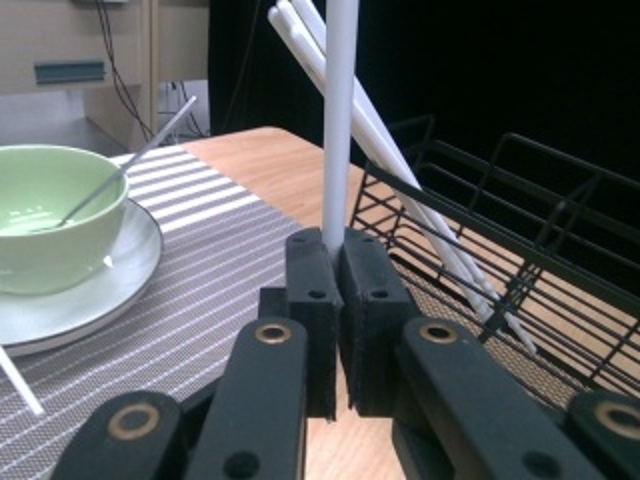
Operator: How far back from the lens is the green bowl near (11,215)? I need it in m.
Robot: 0.294 metres
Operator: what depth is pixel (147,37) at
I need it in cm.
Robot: 138.6 centimetres
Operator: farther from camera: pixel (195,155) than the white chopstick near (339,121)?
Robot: yes
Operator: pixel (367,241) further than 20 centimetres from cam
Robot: no
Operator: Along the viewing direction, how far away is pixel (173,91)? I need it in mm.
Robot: 1723 millimetres
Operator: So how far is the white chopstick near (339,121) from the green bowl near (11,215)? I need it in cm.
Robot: 30.4 centimetres
